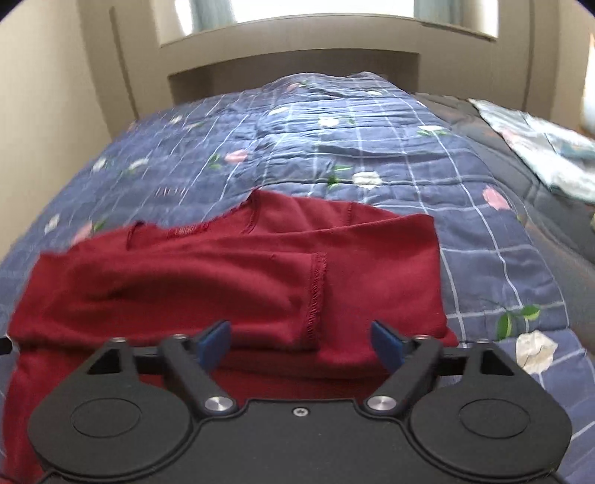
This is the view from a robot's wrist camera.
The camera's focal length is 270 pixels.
direct distance the blue checked floral quilt at (x=335, y=149)–the beige headboard at (x=294, y=63) (cm)	152
direct distance the dark red garment at (x=230, y=267)–pixel (x=433, y=82) (cm)	152
direct distance pixel (x=219, y=257)–pixel (x=345, y=283) (cm)	11
direct distance pixel (x=223, y=241)–pixel (x=437, y=55) (cm)	151
direct distance pixel (x=281, y=179)–pixel (x=518, y=296) (cm)	31
viewer distance to the blue checked floral quilt at (x=335, y=149) (cm)	40
camera range to the beige headboard at (x=294, y=63) (cm)	148
